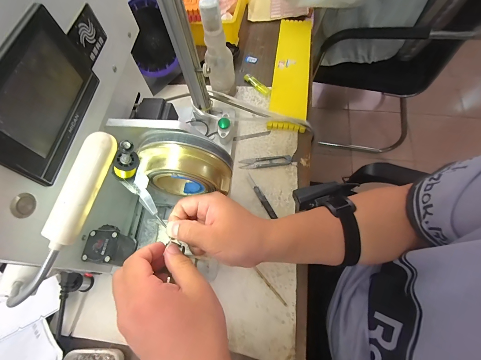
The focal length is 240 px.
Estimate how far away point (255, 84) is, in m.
0.552
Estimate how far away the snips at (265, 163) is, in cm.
47.4
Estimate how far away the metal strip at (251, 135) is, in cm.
50.3
